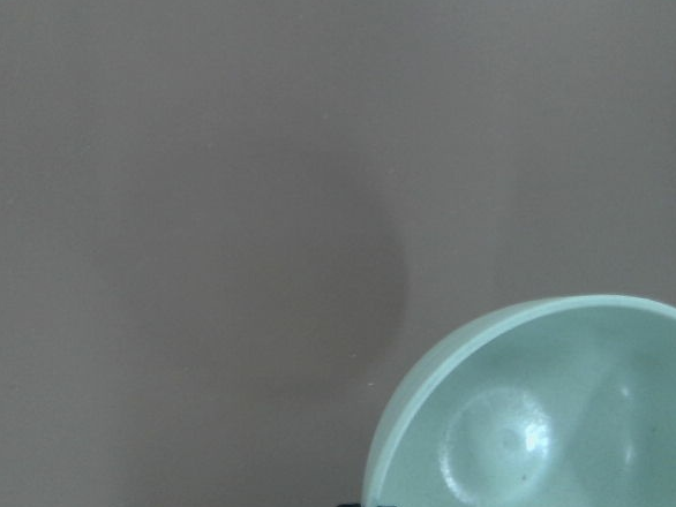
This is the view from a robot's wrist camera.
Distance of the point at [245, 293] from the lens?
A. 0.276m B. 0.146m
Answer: A. 0.276m
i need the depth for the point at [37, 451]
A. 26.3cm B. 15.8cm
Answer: A. 26.3cm
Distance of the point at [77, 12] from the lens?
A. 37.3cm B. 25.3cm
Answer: B. 25.3cm
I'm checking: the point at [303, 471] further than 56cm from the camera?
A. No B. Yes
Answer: A. No
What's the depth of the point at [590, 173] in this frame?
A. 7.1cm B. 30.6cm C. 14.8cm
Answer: B. 30.6cm
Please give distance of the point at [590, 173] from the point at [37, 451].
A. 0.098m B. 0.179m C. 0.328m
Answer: C. 0.328m
